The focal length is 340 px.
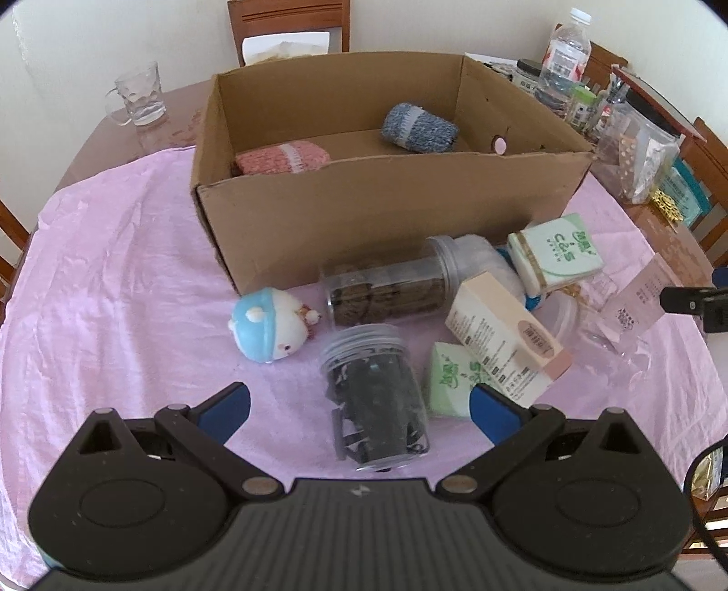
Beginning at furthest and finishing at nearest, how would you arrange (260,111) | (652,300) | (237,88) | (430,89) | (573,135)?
(430,89), (260,111), (237,88), (573,135), (652,300)

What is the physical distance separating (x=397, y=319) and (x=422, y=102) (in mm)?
285

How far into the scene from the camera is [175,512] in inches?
1.82

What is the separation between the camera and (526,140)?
0.908 ft

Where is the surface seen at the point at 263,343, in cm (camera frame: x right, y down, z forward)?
(-5.6, 2.1, 18.9)

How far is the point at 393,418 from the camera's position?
165 mm

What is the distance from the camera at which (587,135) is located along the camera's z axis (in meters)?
0.447

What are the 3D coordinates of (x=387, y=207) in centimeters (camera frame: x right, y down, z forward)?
(1.6, -5.9, 19.7)

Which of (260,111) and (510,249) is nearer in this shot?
(510,249)

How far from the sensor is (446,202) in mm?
205

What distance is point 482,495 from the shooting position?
5.6cm

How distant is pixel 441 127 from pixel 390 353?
27.1 cm

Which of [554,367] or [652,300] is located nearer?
[554,367]

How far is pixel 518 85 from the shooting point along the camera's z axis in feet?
1.529

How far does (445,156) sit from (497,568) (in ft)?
0.605

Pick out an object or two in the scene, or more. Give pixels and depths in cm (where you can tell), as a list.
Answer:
- blue-grey yarn roll [419, 127]: 31.9 cm
- glass mug [136, 92]
- cream carton [505, 336]: 16.9 cm
- long clear jar [387, 291]
- cardboard box [391, 200]: 19.2 cm
- pink yarn roll [282, 157]: 28.1 cm

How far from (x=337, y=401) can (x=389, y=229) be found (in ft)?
0.368

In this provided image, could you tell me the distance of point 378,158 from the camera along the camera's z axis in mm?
164
